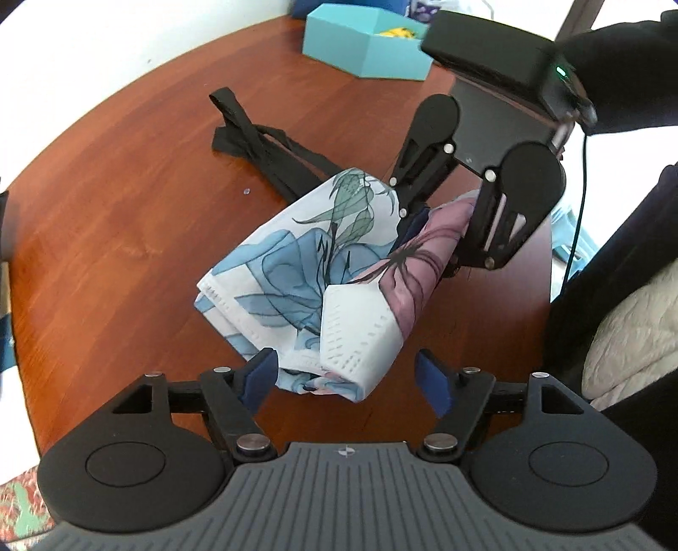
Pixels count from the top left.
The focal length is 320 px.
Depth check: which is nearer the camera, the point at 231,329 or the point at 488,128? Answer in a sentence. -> Of the point at 231,329 and the point at 488,128, the camera is closer to the point at 488,128.
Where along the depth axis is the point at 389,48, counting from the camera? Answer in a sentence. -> Looking through the camera, the point at 389,48 is about 15.7 inches away.
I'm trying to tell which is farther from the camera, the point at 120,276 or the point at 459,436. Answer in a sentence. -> Ranking the point at 120,276 and the point at 459,436 by depth, the farther comes out as the point at 120,276.
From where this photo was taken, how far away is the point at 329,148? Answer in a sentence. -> In camera coordinates, the point at 329,148 has a depth of 12.4 inches.
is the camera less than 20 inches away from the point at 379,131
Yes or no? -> yes
